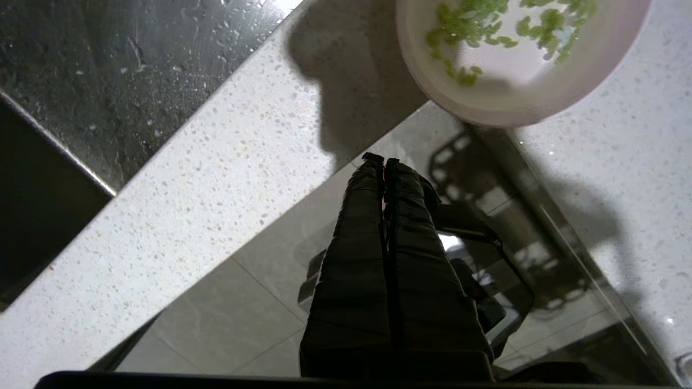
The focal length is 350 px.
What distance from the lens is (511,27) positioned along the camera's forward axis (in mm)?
207

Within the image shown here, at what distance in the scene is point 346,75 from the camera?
0.24 metres

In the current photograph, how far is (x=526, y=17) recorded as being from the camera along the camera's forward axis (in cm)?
20.3

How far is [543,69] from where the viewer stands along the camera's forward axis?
209mm

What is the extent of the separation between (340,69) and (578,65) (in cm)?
14.0

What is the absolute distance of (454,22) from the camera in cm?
20.8

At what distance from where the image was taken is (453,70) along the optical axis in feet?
0.71

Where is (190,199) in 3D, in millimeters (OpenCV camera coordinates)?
(-128, 0, 287)

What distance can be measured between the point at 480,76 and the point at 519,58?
0.02 meters

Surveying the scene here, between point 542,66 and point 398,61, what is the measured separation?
87 mm

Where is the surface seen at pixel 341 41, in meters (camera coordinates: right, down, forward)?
(-0.004, -0.103, 0.228)

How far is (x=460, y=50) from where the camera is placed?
0.21 meters

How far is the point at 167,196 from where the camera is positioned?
28.8cm

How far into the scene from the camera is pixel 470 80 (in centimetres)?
21.8

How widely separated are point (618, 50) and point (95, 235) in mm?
396

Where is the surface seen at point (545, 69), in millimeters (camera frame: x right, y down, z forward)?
(118, -78, 208)
